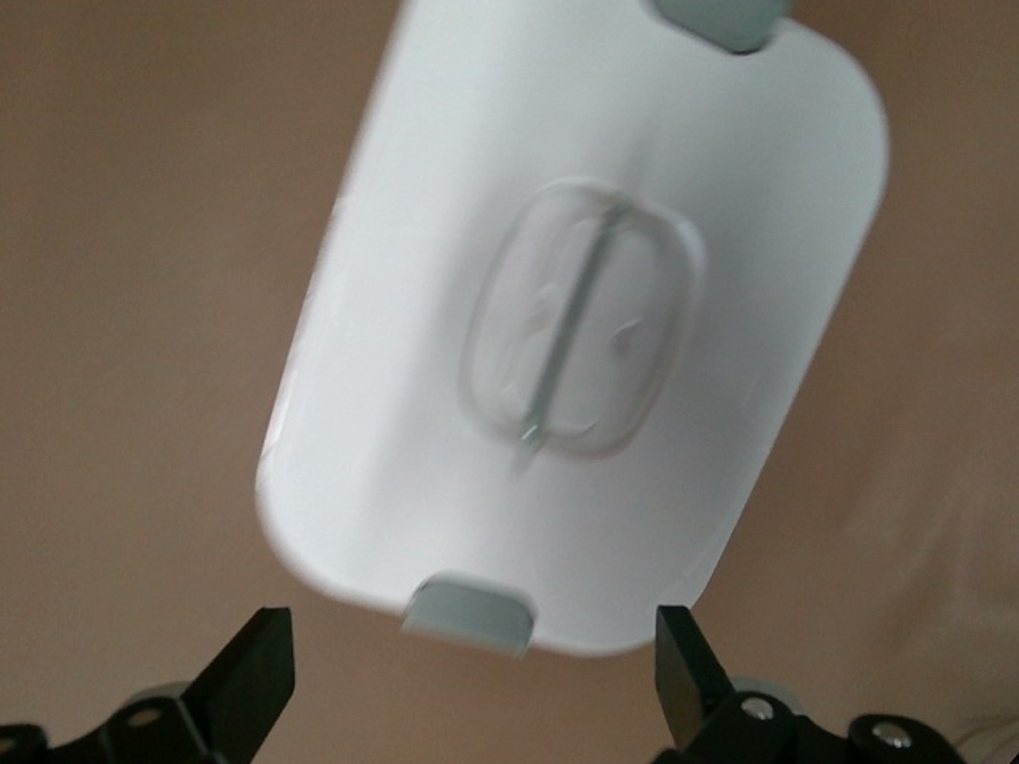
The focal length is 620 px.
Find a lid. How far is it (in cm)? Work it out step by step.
Pixel: (637, 177)
Opposite edges: (326, 230), (799, 388)
Span in pixels = √((799 - 326)² + (388 - 230)²) = 499 px
True span ≈ 23.8 cm
Depth = focal length × true span / span in pixels = 620 × 23.8 / 499 = 29.6 cm
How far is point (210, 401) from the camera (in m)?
0.41
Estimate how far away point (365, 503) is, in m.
0.29
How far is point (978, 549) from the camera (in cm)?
53.2
